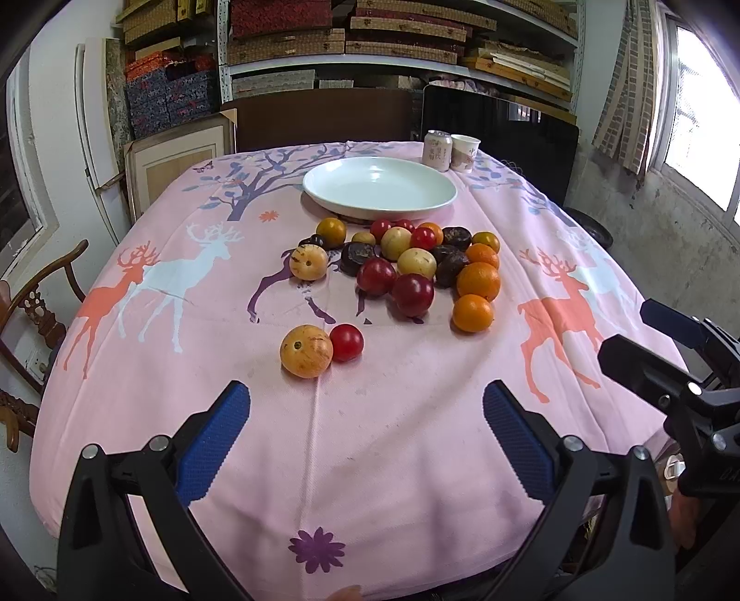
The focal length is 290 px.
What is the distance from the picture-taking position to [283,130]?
3.589 ft

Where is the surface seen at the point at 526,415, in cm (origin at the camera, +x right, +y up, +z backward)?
(5.5, -3.8, -8.1)

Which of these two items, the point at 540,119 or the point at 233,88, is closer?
the point at 233,88

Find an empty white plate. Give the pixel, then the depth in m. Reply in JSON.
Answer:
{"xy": [324, 185], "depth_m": 0.468}

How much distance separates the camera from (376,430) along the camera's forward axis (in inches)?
7.68

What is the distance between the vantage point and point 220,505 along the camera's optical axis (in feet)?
0.46

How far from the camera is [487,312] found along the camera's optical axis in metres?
0.25

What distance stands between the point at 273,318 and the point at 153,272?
203mm

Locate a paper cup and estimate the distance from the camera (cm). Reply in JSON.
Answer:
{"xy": [465, 153], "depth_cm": 56.0}

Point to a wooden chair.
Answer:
(37,305)

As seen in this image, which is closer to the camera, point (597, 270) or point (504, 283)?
point (504, 283)

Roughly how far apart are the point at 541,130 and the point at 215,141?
163.5 centimetres

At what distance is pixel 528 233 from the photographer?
0.40 metres

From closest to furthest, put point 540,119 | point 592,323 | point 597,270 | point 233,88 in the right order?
point 592,323, point 597,270, point 233,88, point 540,119

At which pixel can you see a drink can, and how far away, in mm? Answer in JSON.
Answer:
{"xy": [437, 150], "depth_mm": 551}

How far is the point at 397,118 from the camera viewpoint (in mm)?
1131

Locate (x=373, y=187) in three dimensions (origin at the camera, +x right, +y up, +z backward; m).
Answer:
(0.014, 0.215, -0.488)

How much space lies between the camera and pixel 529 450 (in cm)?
7.1

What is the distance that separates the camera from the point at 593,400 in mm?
201

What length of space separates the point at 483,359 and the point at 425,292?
3.25 inches

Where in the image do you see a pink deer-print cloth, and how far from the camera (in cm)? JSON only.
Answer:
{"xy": [370, 463], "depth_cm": 17.6}

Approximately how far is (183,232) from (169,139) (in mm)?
1112

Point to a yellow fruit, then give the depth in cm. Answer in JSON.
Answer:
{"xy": [306, 350], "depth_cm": 21.0}
